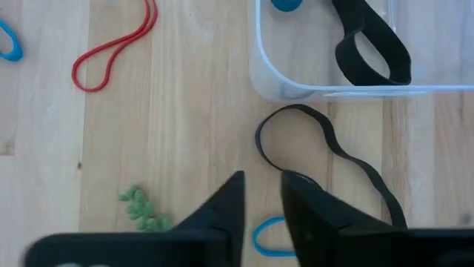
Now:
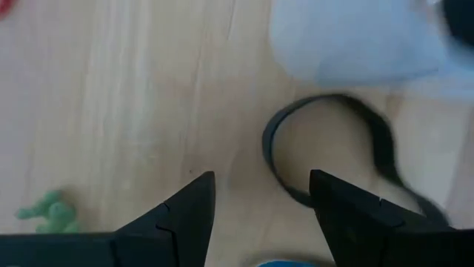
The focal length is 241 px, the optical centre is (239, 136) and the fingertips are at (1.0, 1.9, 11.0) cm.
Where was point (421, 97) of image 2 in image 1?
[348, 101]
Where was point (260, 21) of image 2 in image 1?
[243, 69]
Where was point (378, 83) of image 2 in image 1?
[321, 95]
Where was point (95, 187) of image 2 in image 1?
[158, 182]
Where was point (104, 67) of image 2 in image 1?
[158, 106]
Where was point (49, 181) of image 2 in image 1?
[131, 180]
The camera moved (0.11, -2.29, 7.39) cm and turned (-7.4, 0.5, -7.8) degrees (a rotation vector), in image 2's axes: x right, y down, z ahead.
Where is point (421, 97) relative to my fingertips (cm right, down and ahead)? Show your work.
In image 1: (348, 101)
Lens distortion: small
Corrected for the turn = (348, 101) rotated by (7.4, -0.5, 7.8) degrees = (354, 84)
Disparity in x = 354 - 421 = -67 px
Pixels from centre = 354 - 239 = 115 px
Depth = (focal length * move right - pixels from centre * move ahead) / disparity = (241 * 0.11 - 115 * 7.39) / (-67) = (26.51 - 849.85) / (-67) = -823.34 / (-67) = 12.3 cm
Right of the camera = (x - centre x) * depth / focal length = (421 - 239) * 12.3 / 241 = 9.3 cm
Down from the camera = (y - centre y) * depth / focal length = (97 - 136) * 12.3 / 241 = -2.0 cm
Offset = (right, down, depth) - fingertips = (9.3, -2.0, 12.3) - (1.0, 1.9, 11.0) = (8.3, -3.9, 1.3) cm
If I closed now, would that point be between the fingertips? no
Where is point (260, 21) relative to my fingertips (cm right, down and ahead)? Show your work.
In image 1: (243, 69)
Lens distortion: small, but the point shifts too little to triangulate reliably
Depth ~ 11.2 cm
Right of the camera = (x - centre x) * depth / focal length = (260 - 239) * 11.2 / 241 = 1.0 cm
Down from the camera = (y - centre y) * depth / focal length = (21 - 136) * 11.2 / 241 = -5.3 cm
Offset = (right, down, depth) - fingertips = (1.0, -5.3, 11.2) - (1.0, 1.9, 11.0) = (0.0, -7.2, 0.2) cm
If I closed now, would that point be between the fingertips? no
